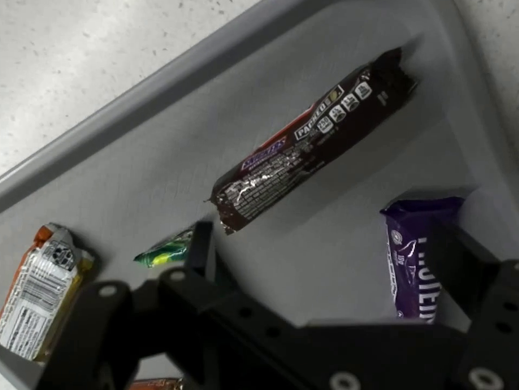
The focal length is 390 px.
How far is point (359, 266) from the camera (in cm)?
27.6
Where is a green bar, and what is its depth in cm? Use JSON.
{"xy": [167, 249], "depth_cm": 26.6}
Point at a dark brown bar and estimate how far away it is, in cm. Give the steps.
Location: (307, 141)
Opposite edges: (220, 215), (401, 69)
Span in pixels = √((401 − 220)² + (215 − 69)²) = 233 px
Real span ≈ 13.1 cm
Depth = focal length × real span ÷ span in pixels = 390 × 13.1 ÷ 233 = 21.9 cm
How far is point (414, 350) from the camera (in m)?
0.084
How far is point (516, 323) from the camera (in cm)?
8.3
